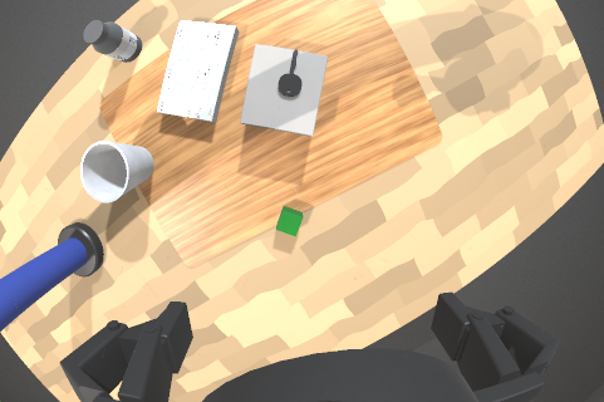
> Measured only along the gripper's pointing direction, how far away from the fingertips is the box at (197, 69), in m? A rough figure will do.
0.28 m
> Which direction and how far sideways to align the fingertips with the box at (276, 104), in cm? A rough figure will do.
2 cm left
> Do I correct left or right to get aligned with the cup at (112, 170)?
Left
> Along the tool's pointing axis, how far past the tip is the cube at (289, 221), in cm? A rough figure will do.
27 cm
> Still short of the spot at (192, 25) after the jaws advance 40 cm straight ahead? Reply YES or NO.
NO
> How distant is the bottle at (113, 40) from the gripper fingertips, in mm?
379 mm
